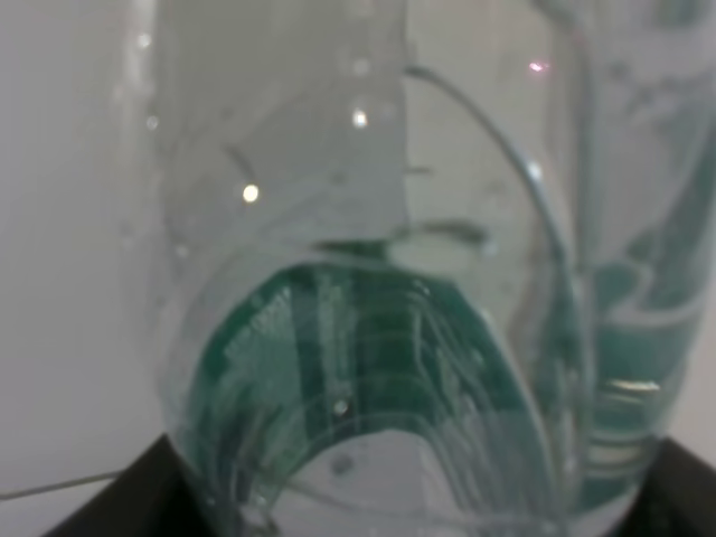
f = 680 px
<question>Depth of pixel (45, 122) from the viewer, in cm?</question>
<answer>roughly 19.9 cm</answer>
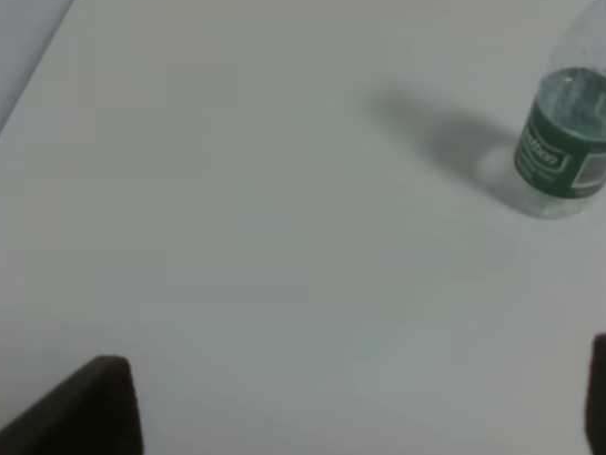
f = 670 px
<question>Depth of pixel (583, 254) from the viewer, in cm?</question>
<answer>roughly 41.6 cm</answer>
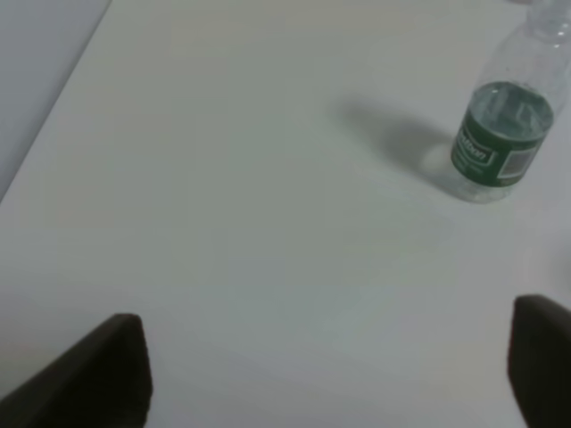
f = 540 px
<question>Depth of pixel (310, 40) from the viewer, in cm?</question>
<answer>roughly 55.3 cm</answer>
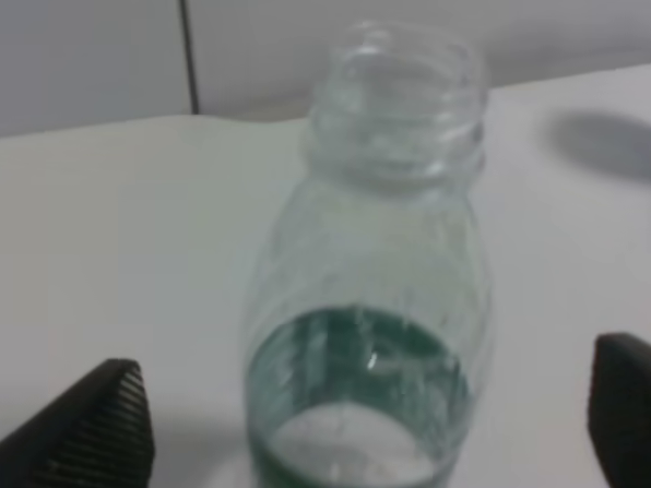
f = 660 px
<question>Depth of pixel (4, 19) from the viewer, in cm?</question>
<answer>roughly 34.8 cm</answer>
